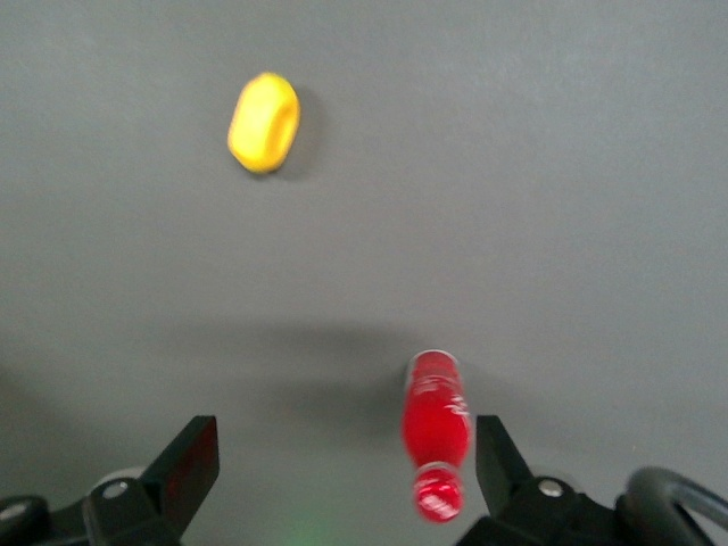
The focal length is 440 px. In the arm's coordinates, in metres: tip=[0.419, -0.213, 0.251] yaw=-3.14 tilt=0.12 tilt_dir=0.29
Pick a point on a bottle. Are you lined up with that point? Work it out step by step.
Bottle: pixel (436, 420)
Going straight down, the gripper lands at: (390, 285)
Gap right in the image ≈ 0.038 m
Gap up in the image ≈ -0.067 m
Image right, in the arm's axes = (cos(yaw), sin(yaw)) = (cos(-3.14), sin(-3.14)) = (-1.000, -0.002)
Image up, in the arm's axes = (-sin(yaw), cos(yaw)) = (0.002, -1.000)
Move = gap right × image right + gap up × image up = 0.038 × (-1.000, -0.002) + (-0.067) × (0.002, -1.000) = (-0.038, 0.067) m
Goal = tip + move = (0.419, -0.213) + (-0.038, 0.067) = (0.381, -0.146) m
Distance to move = √((-0.038)² + 0.067²) = 0.077 m
Lined up (within 0.02 m)? 0.077 ≥ 0.02, so no
